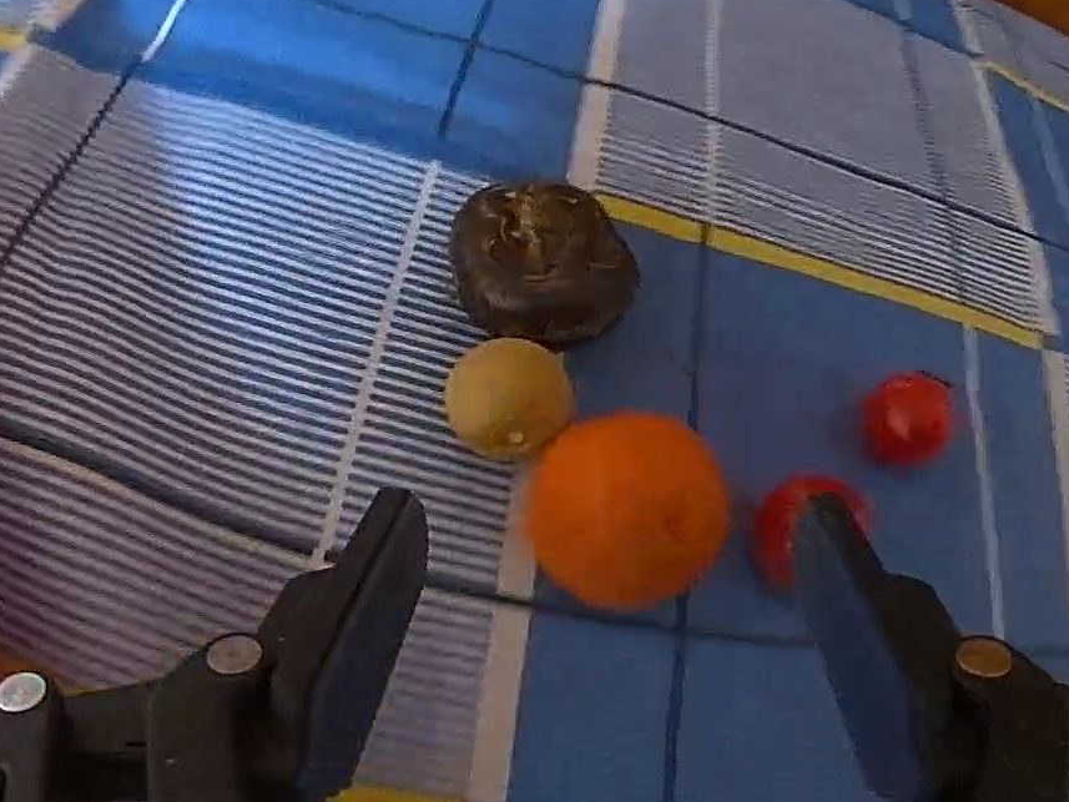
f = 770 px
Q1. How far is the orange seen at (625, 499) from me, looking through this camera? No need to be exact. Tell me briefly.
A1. The camera is 134 mm from the orange seen at (625, 499).

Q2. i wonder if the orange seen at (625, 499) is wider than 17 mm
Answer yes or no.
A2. Yes.

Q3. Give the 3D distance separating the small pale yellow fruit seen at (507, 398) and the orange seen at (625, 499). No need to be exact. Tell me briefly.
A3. It comes to 32 mm.

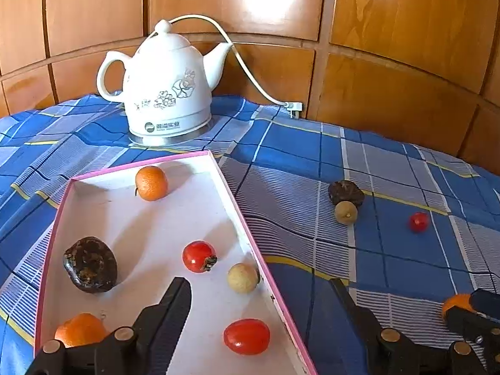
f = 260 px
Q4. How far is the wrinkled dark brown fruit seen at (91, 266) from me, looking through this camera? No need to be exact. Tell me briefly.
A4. The camera is 180 mm from the wrinkled dark brown fruit seen at (91, 266).

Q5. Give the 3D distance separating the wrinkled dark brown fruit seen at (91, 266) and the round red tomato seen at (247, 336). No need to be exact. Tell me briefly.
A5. It comes to 135 mm.

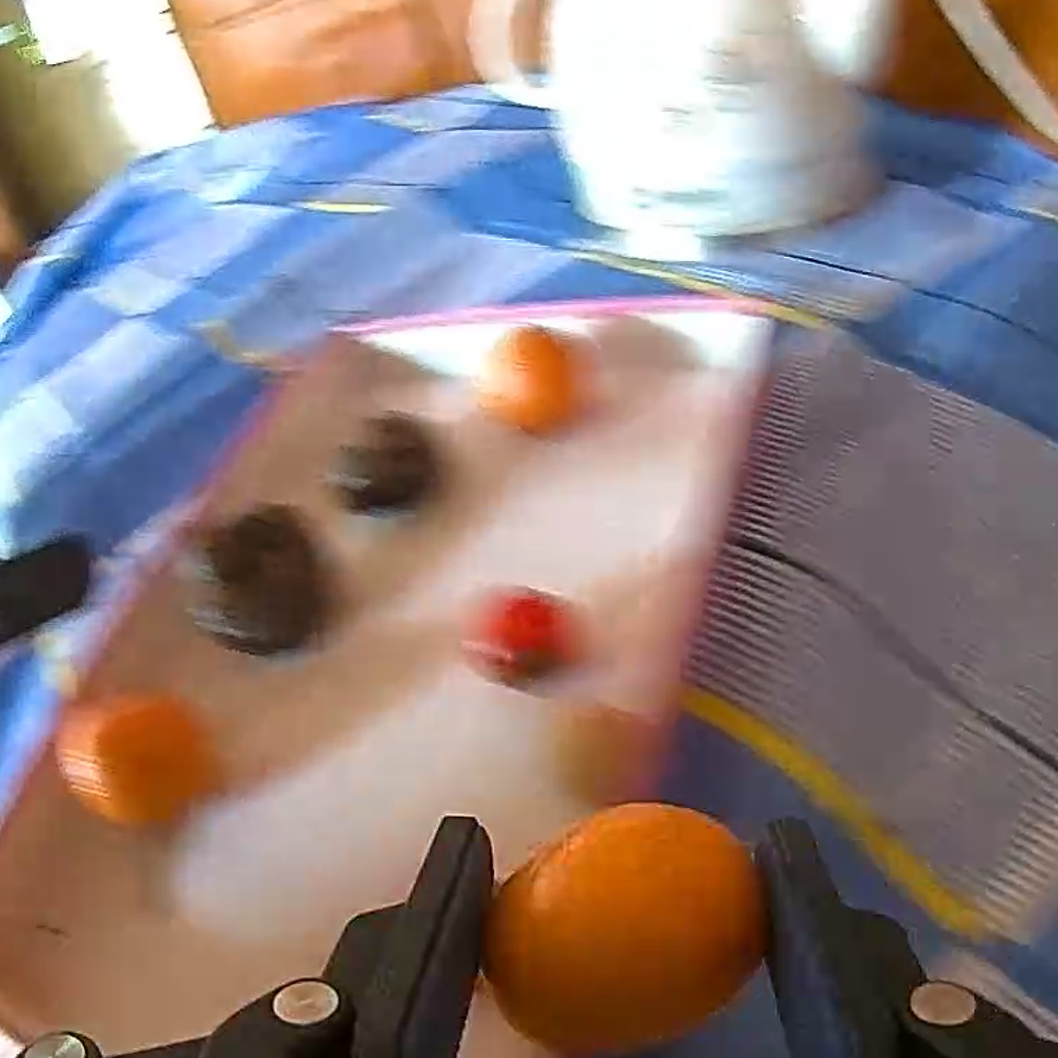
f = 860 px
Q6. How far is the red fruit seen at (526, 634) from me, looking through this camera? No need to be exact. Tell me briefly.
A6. The camera is 218 mm from the red fruit seen at (526, 634).

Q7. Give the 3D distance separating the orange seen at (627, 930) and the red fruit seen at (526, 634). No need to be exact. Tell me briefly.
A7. It comes to 128 mm.

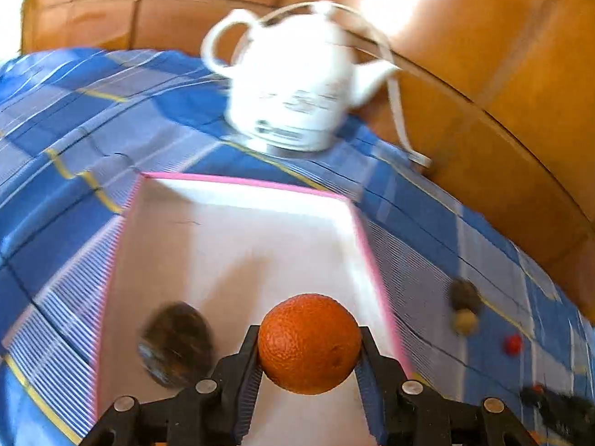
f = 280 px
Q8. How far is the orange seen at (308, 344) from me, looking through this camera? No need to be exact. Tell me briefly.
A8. The camera is 88 mm from the orange seen at (308, 344).

